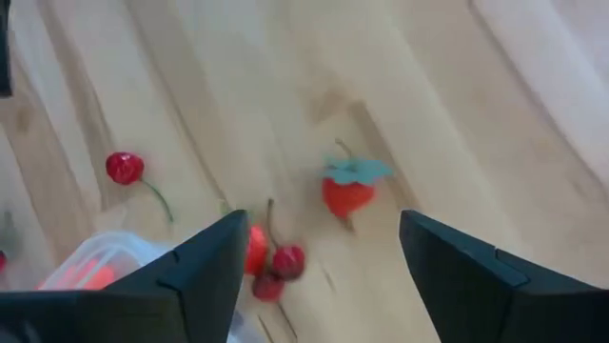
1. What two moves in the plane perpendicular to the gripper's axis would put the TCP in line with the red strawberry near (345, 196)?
right by 17mm, then down by 30mm
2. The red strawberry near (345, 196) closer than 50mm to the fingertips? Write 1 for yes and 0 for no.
0
